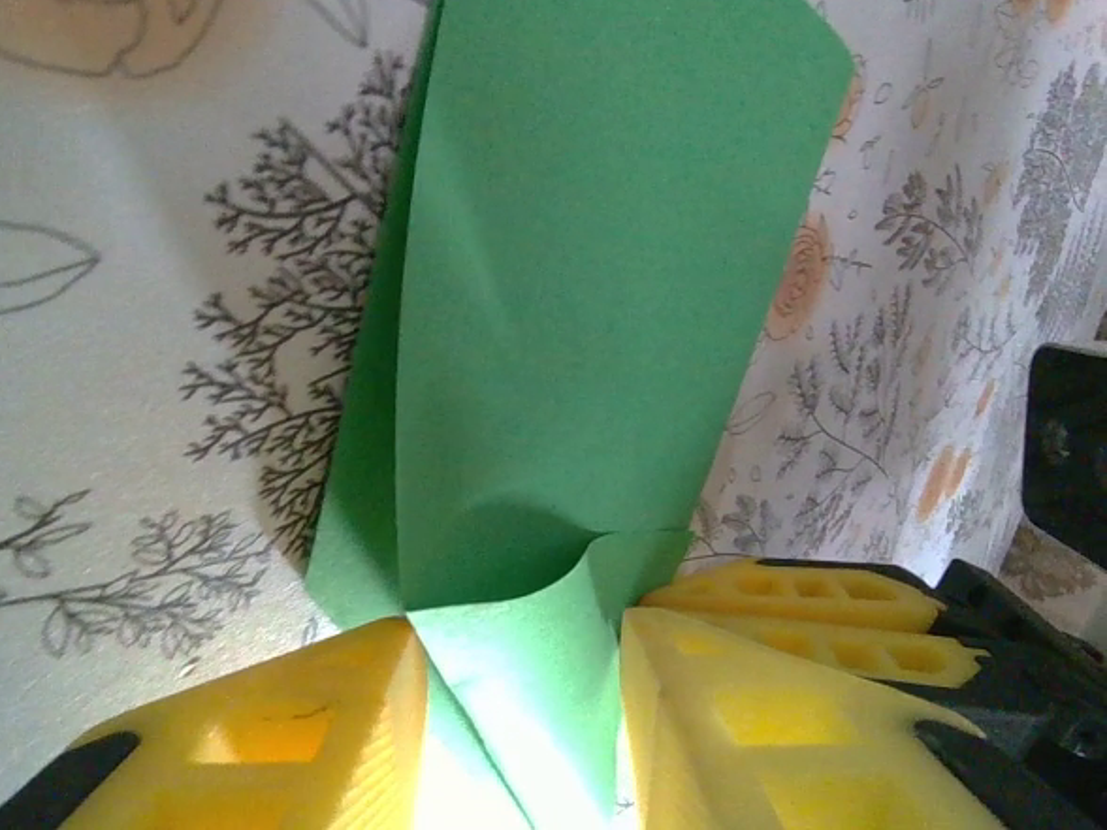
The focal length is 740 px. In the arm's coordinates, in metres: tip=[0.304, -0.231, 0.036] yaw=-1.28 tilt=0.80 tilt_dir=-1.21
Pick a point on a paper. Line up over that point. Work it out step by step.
Paper: pixel (637, 91)
Going straight down, the gripper lands at: (422, 576)
Offset right in the image ≈ 0.043 m
Offset up in the image ≈ 0.064 m
Image right, in the arm's axes = (cos(yaw), sin(yaw)) = (cos(-1.28), sin(-1.28)) = (0.287, -0.958)
Image up, in the arm's axes = (-sin(yaw), cos(yaw)) = (0.958, 0.287)
Move = offset right × image right + offset up × image up = 0.043 × (0.287, -0.958) + 0.064 × (0.958, 0.287) = (0.074, -0.023) m
New position = tip + move = (0.304, -0.231) + (0.074, -0.023) = (0.378, -0.254) m
Distance to move = √(0.074² + (-0.023)²) = 0.077 m
Lined up before moving (within 0.02 m)? 0.077 ≥ 0.02, so no
